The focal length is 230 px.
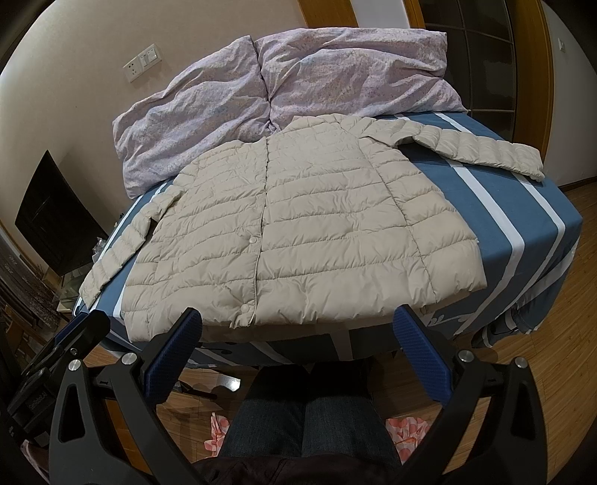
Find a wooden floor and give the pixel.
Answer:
(541, 366)

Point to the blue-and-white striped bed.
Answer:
[522,224]

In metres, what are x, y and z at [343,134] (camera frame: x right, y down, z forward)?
(0.102, -0.242, 0.474)

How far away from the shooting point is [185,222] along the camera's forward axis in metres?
0.391

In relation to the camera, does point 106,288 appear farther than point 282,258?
Yes

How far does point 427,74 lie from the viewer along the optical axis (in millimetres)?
460

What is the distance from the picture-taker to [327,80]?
0.502 m

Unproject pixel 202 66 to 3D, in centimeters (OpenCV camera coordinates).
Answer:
(-28.9, -53.1, 50.0)

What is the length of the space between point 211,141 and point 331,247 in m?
0.566

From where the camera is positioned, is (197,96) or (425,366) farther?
(197,96)

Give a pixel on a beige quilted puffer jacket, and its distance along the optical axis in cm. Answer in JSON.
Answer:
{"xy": [310, 231], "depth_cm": 28.8}

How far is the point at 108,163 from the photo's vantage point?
0.778 m

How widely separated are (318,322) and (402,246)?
0.400 feet

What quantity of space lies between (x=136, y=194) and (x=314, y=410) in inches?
35.27

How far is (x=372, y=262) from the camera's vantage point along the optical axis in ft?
0.778

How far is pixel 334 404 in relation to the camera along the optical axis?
33.6cm

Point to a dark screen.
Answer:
(56, 228)

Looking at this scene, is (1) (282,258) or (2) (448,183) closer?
(1) (282,258)

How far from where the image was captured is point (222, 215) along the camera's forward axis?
365mm

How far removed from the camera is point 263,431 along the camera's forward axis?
304 mm

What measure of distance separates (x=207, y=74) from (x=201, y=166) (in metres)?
0.306
